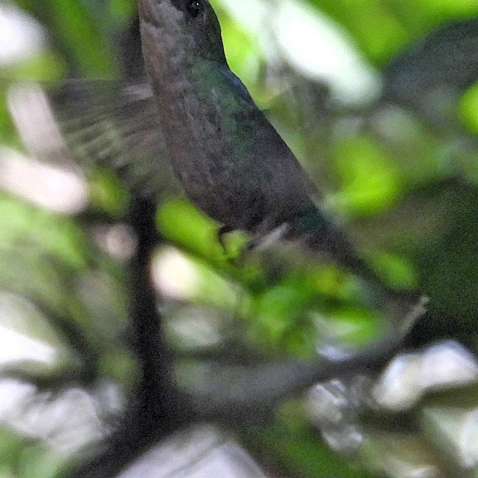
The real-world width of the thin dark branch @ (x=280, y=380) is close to 1.0 cm.
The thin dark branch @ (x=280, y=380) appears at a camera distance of 31.8 cm.
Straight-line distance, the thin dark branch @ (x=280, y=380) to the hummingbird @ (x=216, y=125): 9.1 cm.
